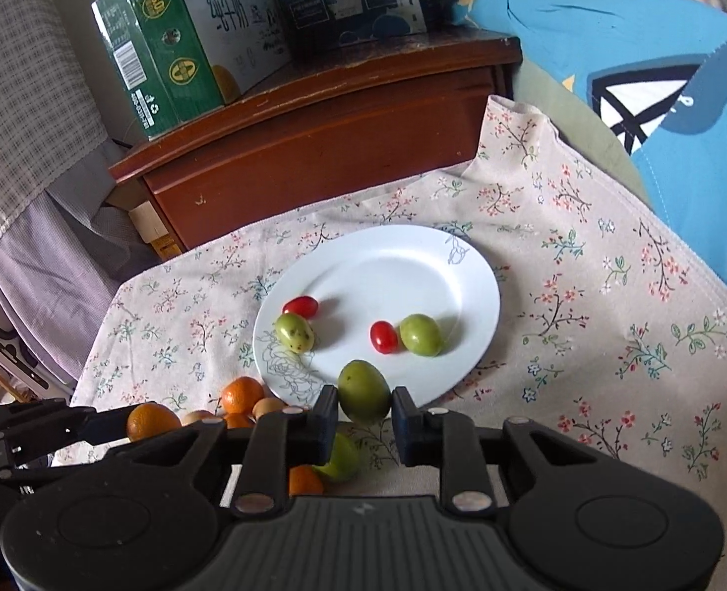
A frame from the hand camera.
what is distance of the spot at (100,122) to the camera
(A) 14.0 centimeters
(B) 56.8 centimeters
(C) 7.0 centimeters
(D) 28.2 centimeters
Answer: (B) 56.8 centimeters
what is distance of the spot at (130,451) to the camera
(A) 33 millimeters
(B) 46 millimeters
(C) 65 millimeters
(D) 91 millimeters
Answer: (C) 65 millimeters
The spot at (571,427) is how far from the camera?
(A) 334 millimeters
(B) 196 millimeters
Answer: (B) 196 millimeters
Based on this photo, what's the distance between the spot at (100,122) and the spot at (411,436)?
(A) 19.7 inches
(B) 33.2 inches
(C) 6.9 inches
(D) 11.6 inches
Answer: (B) 33.2 inches
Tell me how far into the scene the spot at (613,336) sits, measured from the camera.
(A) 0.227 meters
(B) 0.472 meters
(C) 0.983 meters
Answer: (A) 0.227 meters
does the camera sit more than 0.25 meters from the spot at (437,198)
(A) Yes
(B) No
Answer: (A) Yes
